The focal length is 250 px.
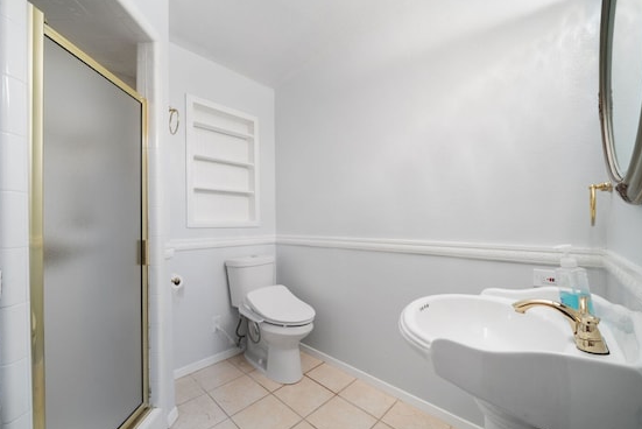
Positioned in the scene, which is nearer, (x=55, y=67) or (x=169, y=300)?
(x=55, y=67)

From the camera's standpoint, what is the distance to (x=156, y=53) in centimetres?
118

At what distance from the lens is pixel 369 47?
1.64m

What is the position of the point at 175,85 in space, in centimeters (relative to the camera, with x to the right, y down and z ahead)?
(-103, -90, 166)

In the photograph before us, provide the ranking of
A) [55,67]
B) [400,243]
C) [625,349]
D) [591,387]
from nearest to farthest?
[591,387], [625,349], [55,67], [400,243]

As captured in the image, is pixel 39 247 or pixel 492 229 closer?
pixel 39 247

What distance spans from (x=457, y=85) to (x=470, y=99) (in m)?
0.10

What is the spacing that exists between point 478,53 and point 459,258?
1.00 meters

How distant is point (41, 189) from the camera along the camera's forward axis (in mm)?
640

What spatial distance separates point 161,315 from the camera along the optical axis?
46.5 inches

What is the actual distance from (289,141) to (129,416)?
1.98m

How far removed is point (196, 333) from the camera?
1725 millimetres

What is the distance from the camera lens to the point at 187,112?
1708 millimetres

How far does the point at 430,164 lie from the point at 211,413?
183cm

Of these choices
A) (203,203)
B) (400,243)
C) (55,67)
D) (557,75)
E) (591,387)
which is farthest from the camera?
(203,203)

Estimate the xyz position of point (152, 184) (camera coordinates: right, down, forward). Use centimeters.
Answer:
(-85, -15, 117)

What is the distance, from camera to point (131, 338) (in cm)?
106

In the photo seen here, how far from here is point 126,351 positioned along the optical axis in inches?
40.2

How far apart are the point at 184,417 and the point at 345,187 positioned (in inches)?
65.2

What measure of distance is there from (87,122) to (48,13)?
63cm

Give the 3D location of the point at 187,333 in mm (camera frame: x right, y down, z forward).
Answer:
(-959, 844, 1675)

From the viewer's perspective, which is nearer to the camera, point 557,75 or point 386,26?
point 557,75

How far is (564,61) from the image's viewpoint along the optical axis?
3.58 ft
